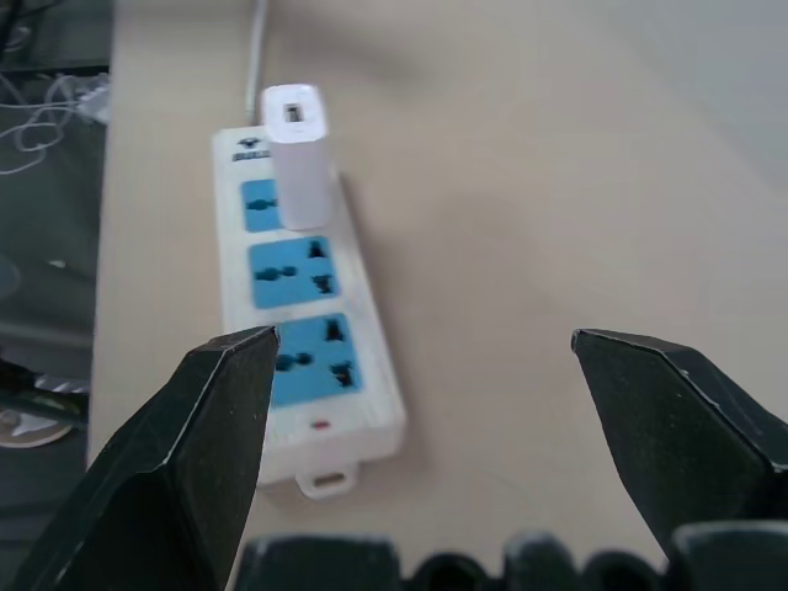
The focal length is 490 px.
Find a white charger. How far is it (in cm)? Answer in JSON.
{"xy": [294, 154], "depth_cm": 18.7}
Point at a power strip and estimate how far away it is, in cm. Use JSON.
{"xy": [308, 321], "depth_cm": 18.8}
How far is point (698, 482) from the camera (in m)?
0.07
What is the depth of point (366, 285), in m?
0.20
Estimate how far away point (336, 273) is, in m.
0.20
